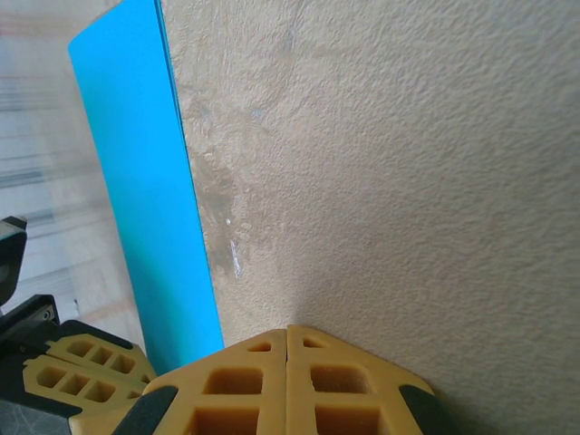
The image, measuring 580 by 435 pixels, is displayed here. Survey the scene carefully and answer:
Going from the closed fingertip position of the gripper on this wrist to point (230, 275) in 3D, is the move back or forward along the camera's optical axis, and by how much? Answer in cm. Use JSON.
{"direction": "forward", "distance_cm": 2.2}

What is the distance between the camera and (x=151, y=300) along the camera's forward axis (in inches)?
7.81

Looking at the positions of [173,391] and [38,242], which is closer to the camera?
[173,391]

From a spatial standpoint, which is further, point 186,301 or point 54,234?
point 54,234

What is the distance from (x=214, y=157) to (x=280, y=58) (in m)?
0.040

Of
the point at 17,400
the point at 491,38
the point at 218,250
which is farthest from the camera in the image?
the point at 17,400

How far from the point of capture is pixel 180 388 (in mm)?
63

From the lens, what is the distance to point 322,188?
73mm

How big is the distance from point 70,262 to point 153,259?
1.566ft

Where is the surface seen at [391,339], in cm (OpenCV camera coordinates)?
(2.0, 2.4, 6.9)

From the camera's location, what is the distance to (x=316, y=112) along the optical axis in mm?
68

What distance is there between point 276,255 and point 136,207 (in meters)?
0.104

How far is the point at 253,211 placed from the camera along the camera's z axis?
0.095 meters

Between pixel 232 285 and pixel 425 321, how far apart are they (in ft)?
0.228

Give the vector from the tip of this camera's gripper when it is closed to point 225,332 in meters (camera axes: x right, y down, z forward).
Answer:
(-0.024, 0.009, 0.038)

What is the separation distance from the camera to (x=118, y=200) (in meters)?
0.196

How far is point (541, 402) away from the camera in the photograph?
0.050 metres

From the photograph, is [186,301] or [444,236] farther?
[186,301]

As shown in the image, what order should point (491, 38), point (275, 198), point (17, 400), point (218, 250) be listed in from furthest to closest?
1. point (17, 400)
2. point (218, 250)
3. point (275, 198)
4. point (491, 38)

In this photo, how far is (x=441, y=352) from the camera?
60mm

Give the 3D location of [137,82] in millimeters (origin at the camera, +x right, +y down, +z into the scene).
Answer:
(-54, -48, 128)

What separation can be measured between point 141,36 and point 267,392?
114 millimetres

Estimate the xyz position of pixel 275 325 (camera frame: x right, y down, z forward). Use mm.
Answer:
(-3, 32, 102)

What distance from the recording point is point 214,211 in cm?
11.3

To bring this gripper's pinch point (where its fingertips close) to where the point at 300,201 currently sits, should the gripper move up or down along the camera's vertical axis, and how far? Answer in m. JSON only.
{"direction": "up", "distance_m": 0.037}

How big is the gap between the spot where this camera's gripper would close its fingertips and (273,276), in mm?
18

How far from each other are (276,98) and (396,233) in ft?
0.125
